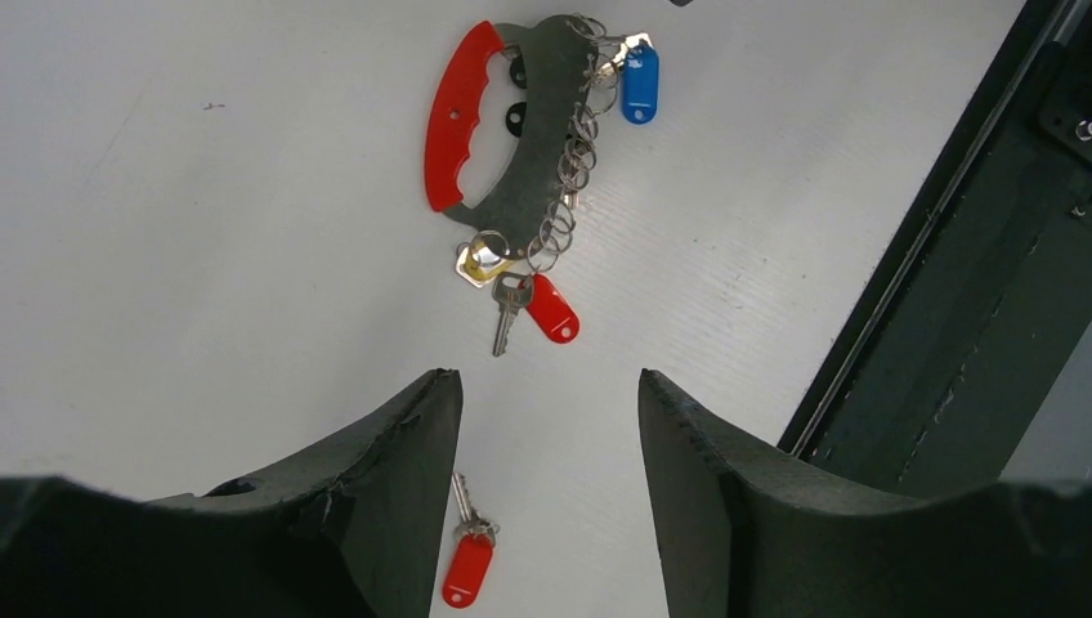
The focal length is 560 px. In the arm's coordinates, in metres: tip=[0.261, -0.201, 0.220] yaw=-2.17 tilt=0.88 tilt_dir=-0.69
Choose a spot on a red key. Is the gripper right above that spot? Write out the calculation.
Red key: pixel (551, 312)
Where the gripper would land: (518, 342)
Gap right in the image ≈ 0.021 m
Gap up in the image ≈ 0.019 m
Image right, in the arm's axes = (cos(yaw), sin(yaw)) = (cos(-2.17), sin(-2.17)) = (-0.564, -0.826)
Image up, in the arm's axes = (-sin(yaw), cos(yaw)) = (0.826, -0.564)
Move = gap right · image right + gap up · image up = 0.021 · (-0.564, -0.826) + 0.019 · (0.826, -0.564) = (0.004, -0.028) m
Target = tip + move = (0.261, -0.201) + (0.004, -0.028) = (0.265, -0.229) m
Length of the move = √(0.004² + (-0.028)²) = 0.028 m
Lined up (within 0.02 m)? 0.028 ≥ 0.02, so no
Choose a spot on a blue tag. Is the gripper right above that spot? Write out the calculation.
Blue tag: pixel (643, 58)
Where the gripper would land: (518, 342)
Gap right in the image ≈ 0.078 m
Gap up in the image ≈ 0.179 m
Image right, in the arm's axes = (cos(yaw), sin(yaw)) = (cos(-2.17), sin(-2.17)) = (-0.564, -0.826)
Image up, in the arm's axes = (-sin(yaw), cos(yaw)) = (0.826, -0.564)
Move = gap right · image right + gap up · image up = 0.078 · (-0.564, -0.826) + 0.179 · (0.826, -0.564) = (0.104, -0.165) m
Target = tip + move = (0.261, -0.201) + (0.104, -0.165) = (0.365, -0.366) m
Length of the move = √(0.104² + (-0.165)²) = 0.195 m
Lined up (within 0.02 m)? 0.195 ≥ 0.02, so no
